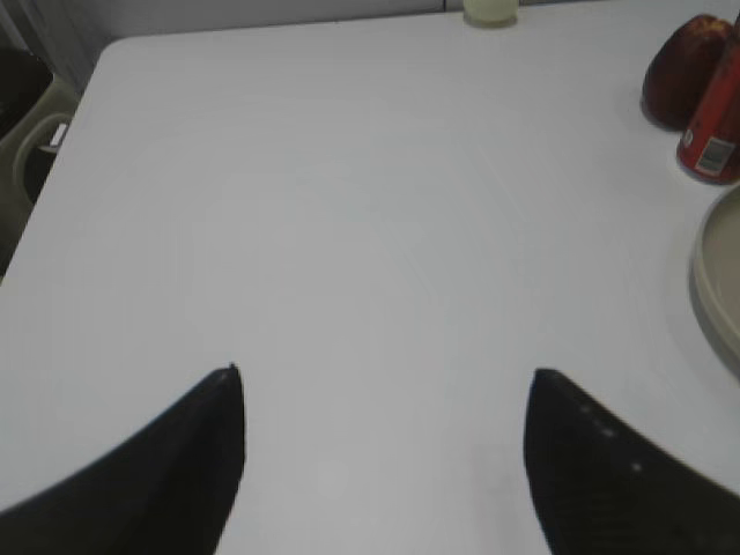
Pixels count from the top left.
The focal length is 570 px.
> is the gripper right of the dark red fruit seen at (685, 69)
No
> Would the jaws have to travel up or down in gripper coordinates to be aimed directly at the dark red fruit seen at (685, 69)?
up
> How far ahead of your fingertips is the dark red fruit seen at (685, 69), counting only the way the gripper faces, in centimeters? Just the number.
37.1
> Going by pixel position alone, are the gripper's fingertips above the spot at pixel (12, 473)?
Yes
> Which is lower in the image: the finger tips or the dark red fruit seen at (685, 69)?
The finger tips
